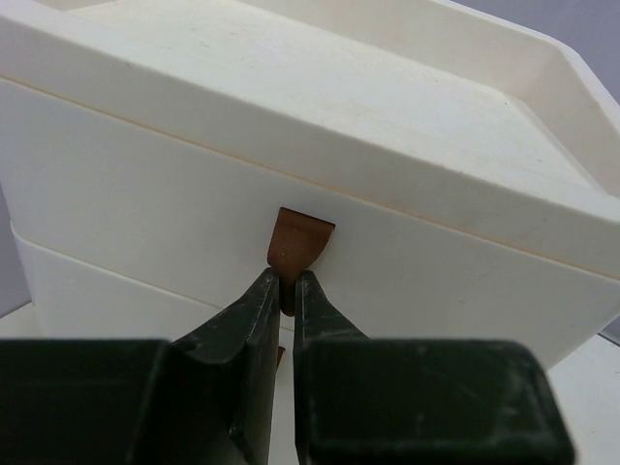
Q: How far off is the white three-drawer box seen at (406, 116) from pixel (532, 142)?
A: about 3.0 inches
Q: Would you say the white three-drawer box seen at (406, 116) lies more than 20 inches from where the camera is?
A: no
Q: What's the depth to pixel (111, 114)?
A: about 4.9 inches
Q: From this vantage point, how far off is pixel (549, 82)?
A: about 9.2 inches
